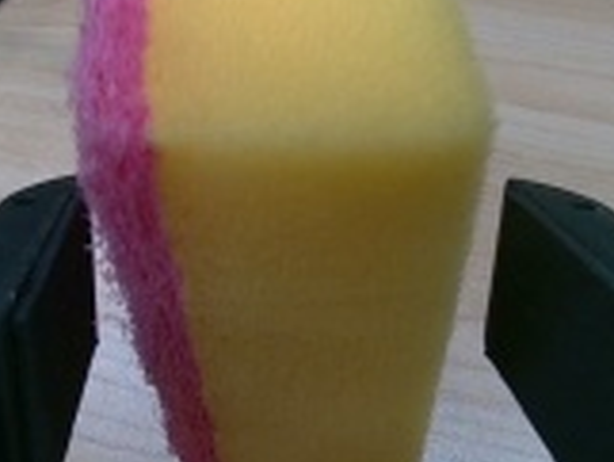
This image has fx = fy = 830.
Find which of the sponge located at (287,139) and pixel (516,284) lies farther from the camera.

pixel (516,284)

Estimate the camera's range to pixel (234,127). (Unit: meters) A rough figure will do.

0.06 m

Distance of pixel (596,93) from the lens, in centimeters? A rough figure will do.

21 cm

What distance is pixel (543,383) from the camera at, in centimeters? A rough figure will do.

10 cm

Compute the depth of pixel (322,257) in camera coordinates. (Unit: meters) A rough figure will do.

0.07 m

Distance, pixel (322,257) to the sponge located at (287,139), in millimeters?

13 mm

